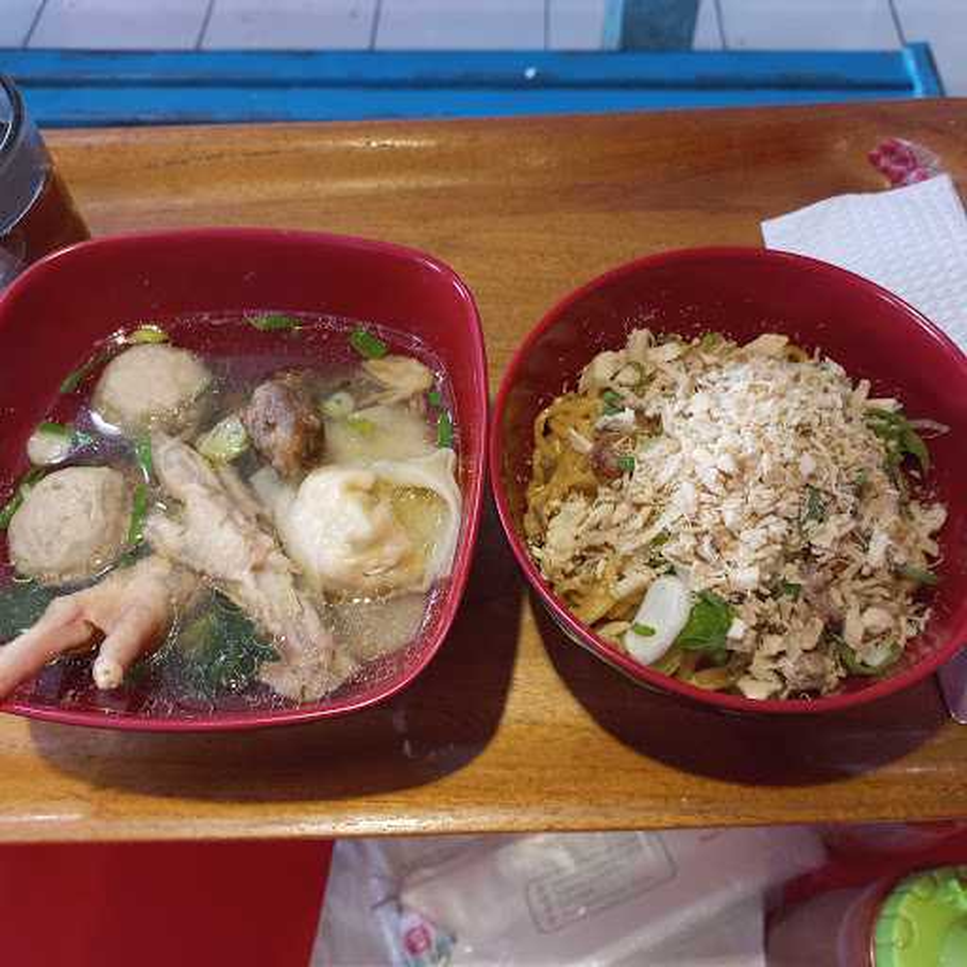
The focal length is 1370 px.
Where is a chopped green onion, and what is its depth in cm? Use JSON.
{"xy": [138, 514], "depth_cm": 44.0}
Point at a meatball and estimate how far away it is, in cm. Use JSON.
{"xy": [70, 525], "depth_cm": 42.5}
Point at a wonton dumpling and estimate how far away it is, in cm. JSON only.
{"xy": [373, 524], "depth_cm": 41.8}
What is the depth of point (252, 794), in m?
0.411
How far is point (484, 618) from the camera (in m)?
0.440
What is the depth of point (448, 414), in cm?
45.3
